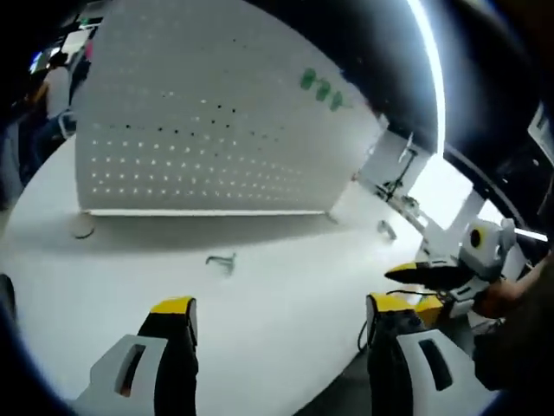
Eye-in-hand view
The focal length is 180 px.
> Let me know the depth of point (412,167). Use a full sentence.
Point (412,167) has a depth from the camera of 4007 mm.
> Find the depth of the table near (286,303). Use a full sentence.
By my estimate, the table near (286,303) is 260 mm from the camera.
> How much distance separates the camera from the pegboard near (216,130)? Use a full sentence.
The photo places the pegboard near (216,130) at a depth of 255 mm.
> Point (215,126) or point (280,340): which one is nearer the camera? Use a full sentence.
Looking at point (215,126) and point (280,340), the camera sits closer to point (280,340).
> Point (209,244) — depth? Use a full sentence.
In camera coordinates, point (209,244) has a depth of 292 mm.
